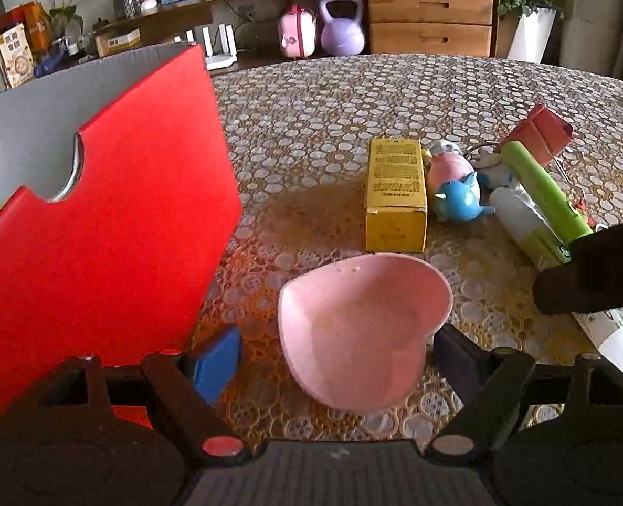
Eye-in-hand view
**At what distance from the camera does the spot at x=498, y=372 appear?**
3.4 in

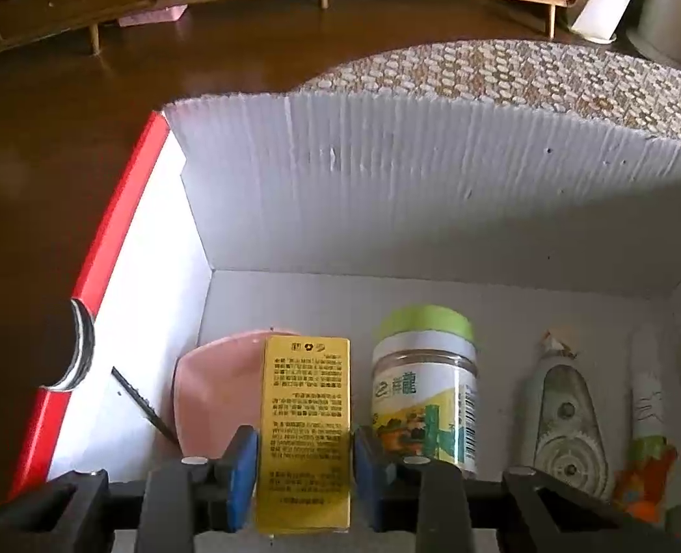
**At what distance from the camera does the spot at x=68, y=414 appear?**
4.5 in

